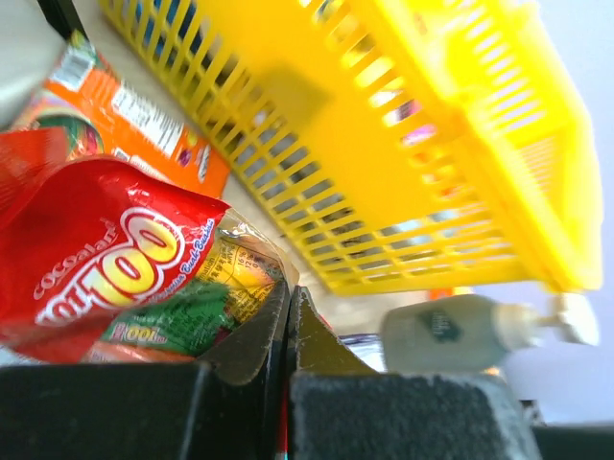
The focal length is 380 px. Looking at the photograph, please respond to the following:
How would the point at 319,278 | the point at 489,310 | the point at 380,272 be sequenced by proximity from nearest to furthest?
1. the point at 380,272
2. the point at 489,310
3. the point at 319,278

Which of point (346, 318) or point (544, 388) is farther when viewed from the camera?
point (544, 388)

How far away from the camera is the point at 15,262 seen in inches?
4.00

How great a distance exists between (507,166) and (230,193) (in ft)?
0.834

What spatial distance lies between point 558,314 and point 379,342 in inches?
6.78

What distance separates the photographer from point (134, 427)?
0.098 ft

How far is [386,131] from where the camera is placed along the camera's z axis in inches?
9.84

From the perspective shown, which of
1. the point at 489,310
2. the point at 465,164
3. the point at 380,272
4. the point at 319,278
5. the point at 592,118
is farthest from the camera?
the point at 592,118

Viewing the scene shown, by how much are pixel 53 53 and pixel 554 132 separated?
1.678 ft

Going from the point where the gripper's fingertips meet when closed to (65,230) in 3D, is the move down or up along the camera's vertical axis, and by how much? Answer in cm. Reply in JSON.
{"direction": "up", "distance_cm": 2.5}

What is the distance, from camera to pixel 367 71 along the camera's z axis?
0.755 feet

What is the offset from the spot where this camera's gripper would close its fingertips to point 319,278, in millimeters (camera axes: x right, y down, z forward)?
(16, 26, 267)

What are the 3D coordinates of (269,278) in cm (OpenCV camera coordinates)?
(-1.5, 1.6, 13.1)

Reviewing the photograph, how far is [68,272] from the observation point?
0.333 ft

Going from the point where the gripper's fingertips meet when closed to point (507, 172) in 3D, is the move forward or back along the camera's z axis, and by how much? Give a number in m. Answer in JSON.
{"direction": "forward", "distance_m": 0.065}

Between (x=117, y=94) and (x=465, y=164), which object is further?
(x=117, y=94)

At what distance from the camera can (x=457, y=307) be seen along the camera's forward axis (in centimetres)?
39.1

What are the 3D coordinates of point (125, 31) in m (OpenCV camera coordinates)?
(-0.172, -0.185, 0.339)

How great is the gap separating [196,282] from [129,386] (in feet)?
0.287

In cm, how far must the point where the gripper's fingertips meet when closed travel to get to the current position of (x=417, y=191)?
15.3

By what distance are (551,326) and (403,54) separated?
26.9cm

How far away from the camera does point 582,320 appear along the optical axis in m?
0.312

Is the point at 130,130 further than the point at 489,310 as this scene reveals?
No

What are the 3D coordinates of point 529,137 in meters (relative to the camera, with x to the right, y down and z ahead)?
(0.270, -0.120, 0.463)

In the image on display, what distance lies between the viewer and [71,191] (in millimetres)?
103

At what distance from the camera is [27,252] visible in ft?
0.335

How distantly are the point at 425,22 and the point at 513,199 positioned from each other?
0.626 feet
